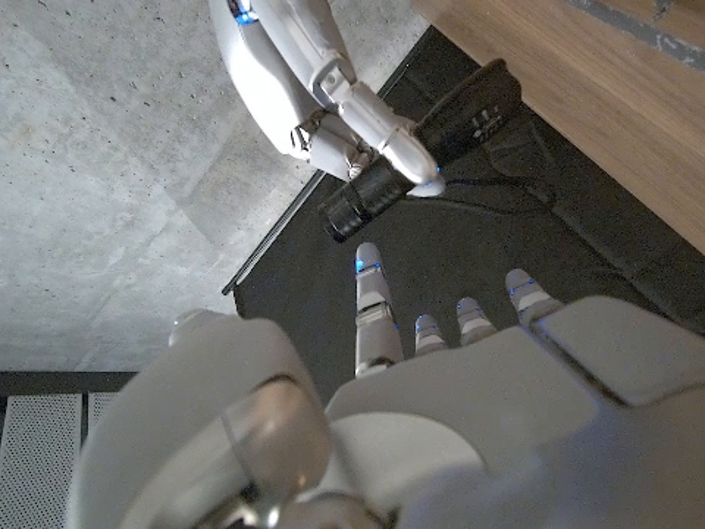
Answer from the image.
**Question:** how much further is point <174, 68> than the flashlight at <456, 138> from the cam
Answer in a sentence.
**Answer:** With the flashlight at <456, 138> set to zero depth, point <174, 68> sits at 20.8 inches.

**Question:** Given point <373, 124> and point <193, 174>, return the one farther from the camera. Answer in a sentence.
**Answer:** In this photo, of point <373, 124> and point <193, 174>, the more distant one is point <193, 174>.

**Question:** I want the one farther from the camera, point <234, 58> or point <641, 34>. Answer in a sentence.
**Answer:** Depth comparison of point <234, 58> and point <641, 34>: the farther is point <641, 34>.

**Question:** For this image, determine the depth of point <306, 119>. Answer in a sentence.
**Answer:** The camera's distance to point <306, 119> comes out to 8.6 inches.

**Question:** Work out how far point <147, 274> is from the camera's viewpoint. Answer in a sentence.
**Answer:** Measured from the camera, point <147, 274> is 41.5 inches away.

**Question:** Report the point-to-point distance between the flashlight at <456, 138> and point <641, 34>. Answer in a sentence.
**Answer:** distance from the flashlight at <456, 138> to point <641, 34> is roughly 8.9 inches

